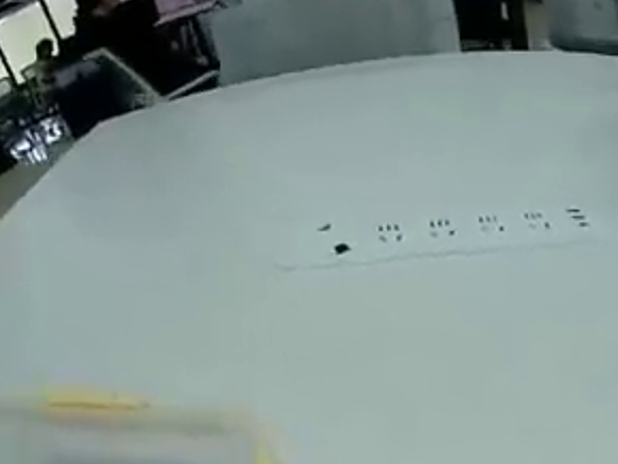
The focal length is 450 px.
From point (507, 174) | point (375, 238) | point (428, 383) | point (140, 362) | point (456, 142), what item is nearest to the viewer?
point (428, 383)

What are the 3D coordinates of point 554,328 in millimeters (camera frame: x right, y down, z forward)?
(161, 52, 253)

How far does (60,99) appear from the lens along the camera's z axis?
11.217ft

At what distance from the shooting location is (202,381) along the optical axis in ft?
0.868

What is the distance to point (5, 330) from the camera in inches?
13.53

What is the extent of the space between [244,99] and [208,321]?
1.807 ft

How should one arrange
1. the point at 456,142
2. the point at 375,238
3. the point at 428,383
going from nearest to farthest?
the point at 428,383 → the point at 375,238 → the point at 456,142

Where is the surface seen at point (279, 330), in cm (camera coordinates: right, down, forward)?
(-1.9, 6.5, 29.3)

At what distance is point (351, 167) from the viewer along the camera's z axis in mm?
470

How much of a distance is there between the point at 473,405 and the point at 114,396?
22.5 centimetres

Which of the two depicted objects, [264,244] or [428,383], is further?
[264,244]

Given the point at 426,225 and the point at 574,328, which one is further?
the point at 426,225

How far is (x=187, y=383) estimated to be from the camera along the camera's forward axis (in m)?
0.265

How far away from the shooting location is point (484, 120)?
52.3 centimetres

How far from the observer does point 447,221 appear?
363 millimetres

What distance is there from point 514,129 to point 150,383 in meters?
0.475

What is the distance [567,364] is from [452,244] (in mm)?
133

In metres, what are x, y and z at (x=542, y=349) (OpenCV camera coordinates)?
(0.146, 0.063, 0.243)

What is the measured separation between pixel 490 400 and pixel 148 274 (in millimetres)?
293

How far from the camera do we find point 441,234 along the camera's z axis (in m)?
0.351

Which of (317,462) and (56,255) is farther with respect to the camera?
(56,255)

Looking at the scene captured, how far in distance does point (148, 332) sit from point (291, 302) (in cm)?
10.9

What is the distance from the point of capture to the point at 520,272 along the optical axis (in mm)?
300
